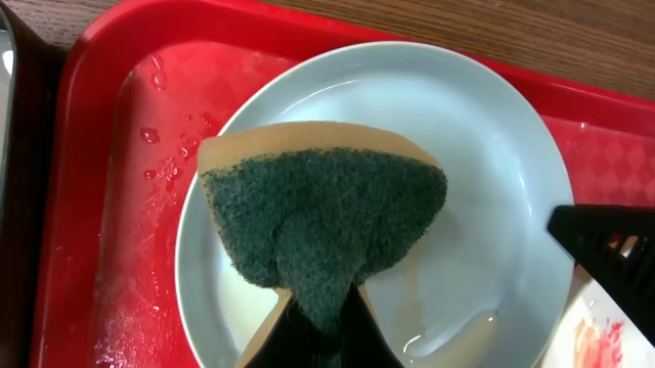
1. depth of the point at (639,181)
approx. 19.9 centimetres
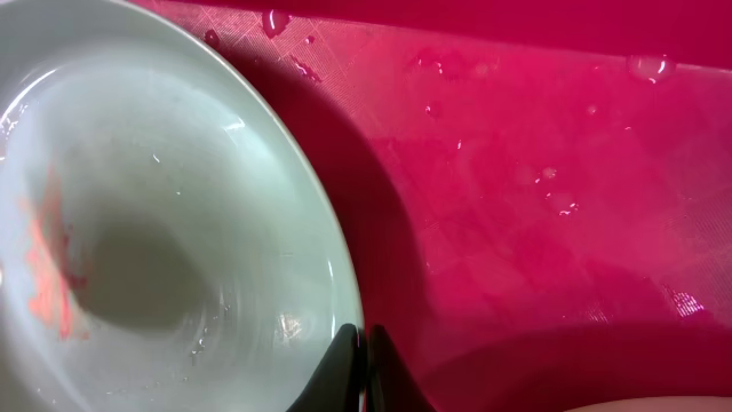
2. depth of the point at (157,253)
approx. 12.7 centimetres
